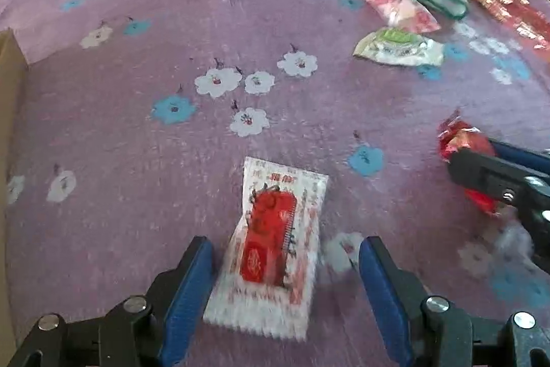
Query: Estimate how far from the lens the small red candy packet at 263,290 is.
Result: Roughly 4.7 inches
Query: To grasp the small red candy packet at 263,290, what opening width is needed?
Result: Roughly 1.5 inches
